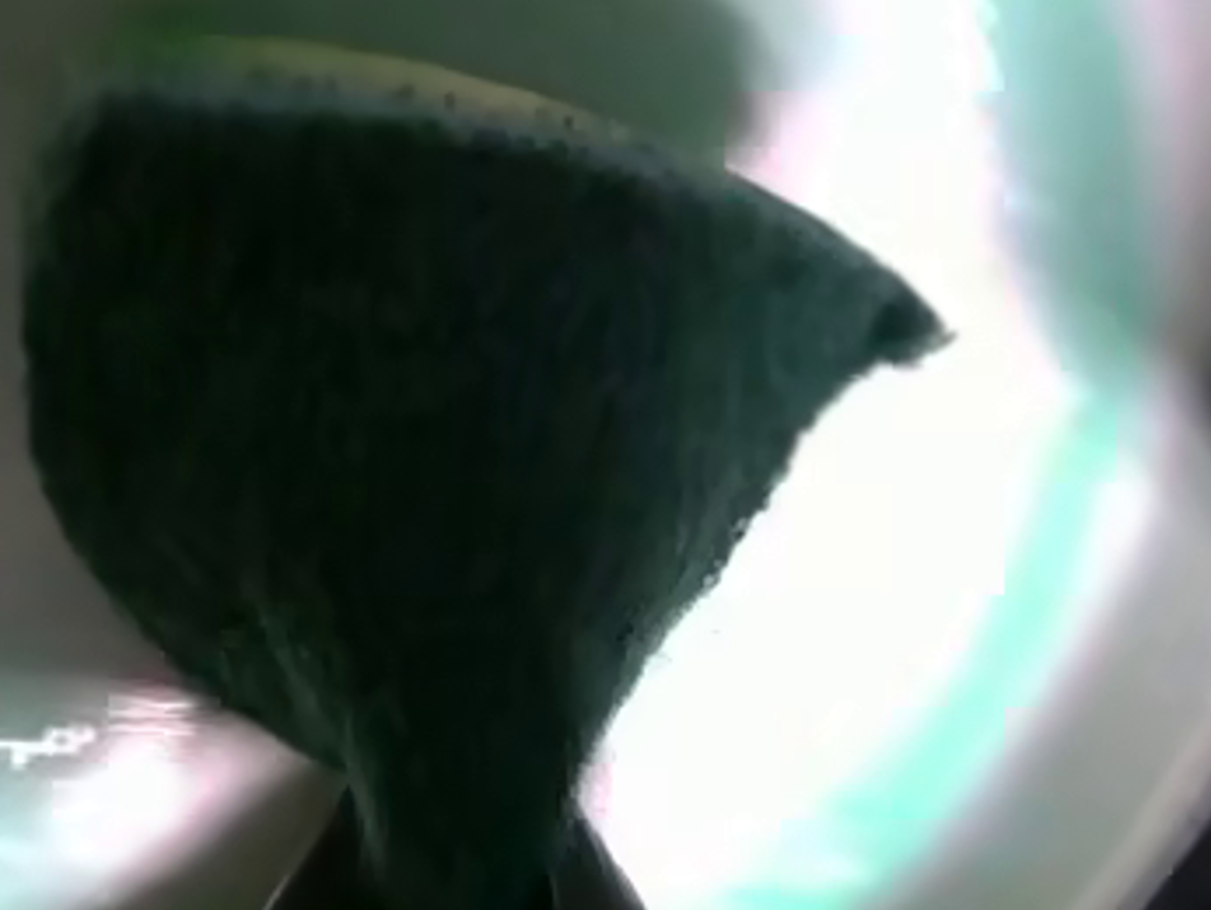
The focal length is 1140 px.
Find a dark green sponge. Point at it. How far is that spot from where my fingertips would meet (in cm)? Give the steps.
Where the fingertips would meet: pixel (441, 845), depth ~ 9.5 cm
Dark green sponge: pixel (414, 442), depth ~ 7.8 cm
Forward = object depth - fingertip depth = 7.8 - 9.5 = -1.7 cm
Right of the fingertips ~ -0.2 cm
Down from the fingertips ~ -3.4 cm
Straight-line distance = sqrt(forward**2 + right**2 + down**2) = sqrt((-1.7)**2 + (-0.2)**2 + (-3.4)**2) = 3.8 cm
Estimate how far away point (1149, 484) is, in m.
0.139
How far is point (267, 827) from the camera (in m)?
0.109
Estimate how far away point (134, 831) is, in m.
0.104
